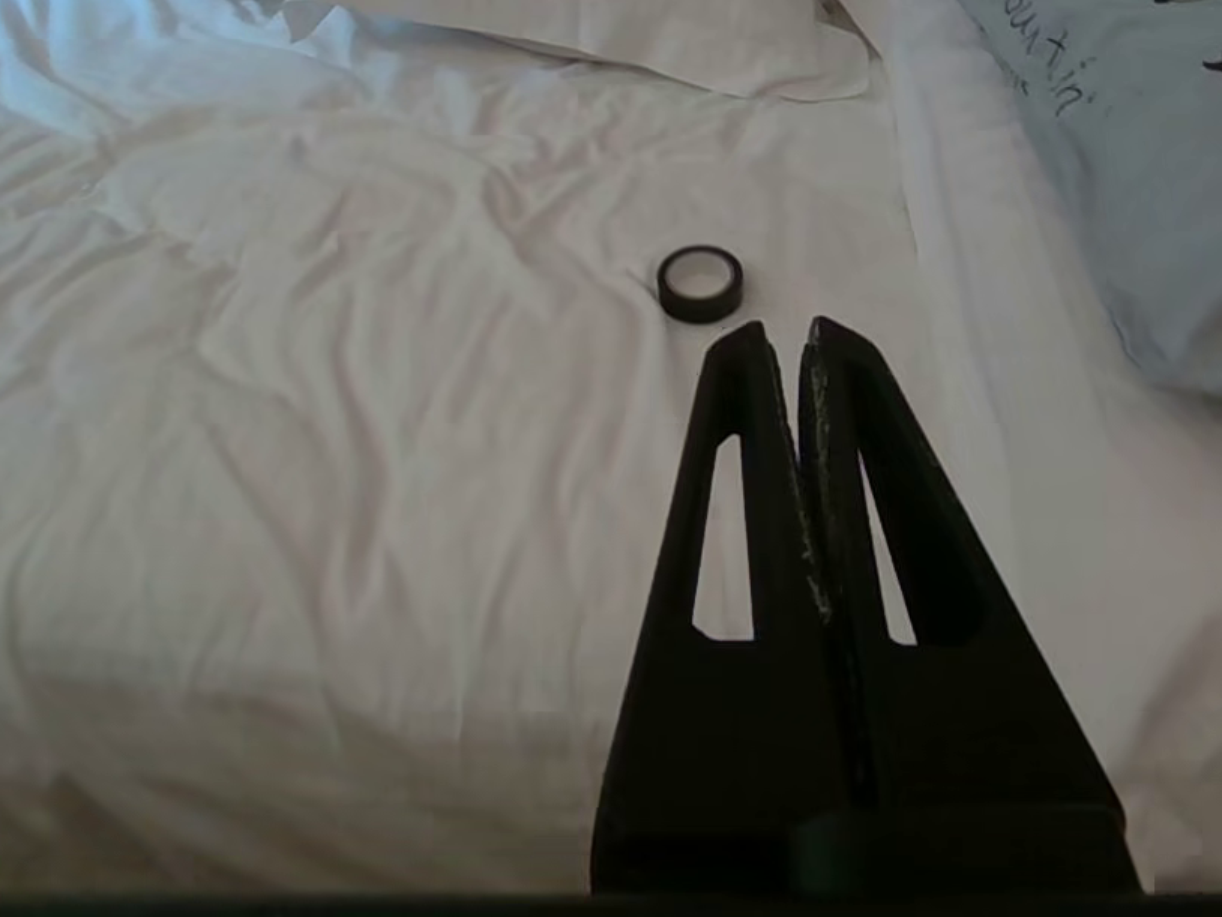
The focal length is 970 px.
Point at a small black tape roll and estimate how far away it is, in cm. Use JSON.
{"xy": [704, 306], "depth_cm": 60.4}
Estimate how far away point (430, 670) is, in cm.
44.6
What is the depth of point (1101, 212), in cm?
42.7
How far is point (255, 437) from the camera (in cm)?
51.6
